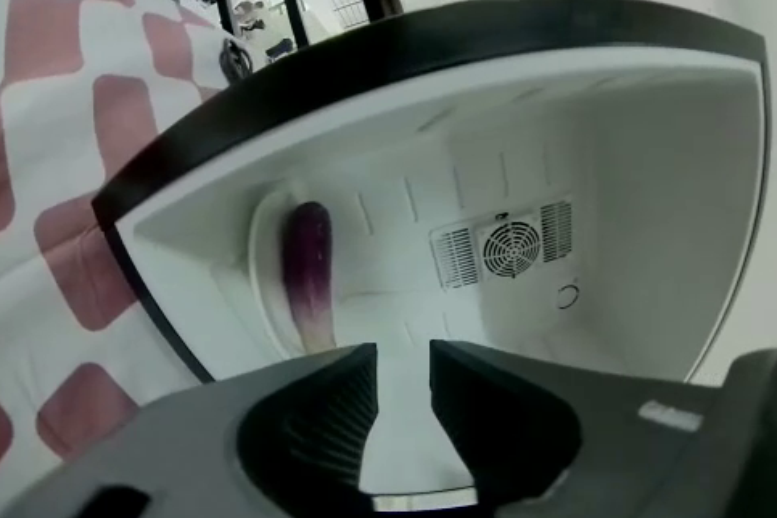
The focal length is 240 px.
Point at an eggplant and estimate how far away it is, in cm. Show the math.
Pixel: (306, 272)
Endpoints: (283, 277), (330, 276)
Size in pixels = sqrt((330 - 283)^2 + (277 - 276)^2) = 47 px
Real size: about 4.5 cm
Depth = focal length * real size / size in pixels = 240 * 4.5 / 47 = 23.0 cm
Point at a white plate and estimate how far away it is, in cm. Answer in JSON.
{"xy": [264, 243], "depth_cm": 21.1}
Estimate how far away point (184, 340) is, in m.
0.121
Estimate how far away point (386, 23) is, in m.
0.068
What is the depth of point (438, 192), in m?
0.300
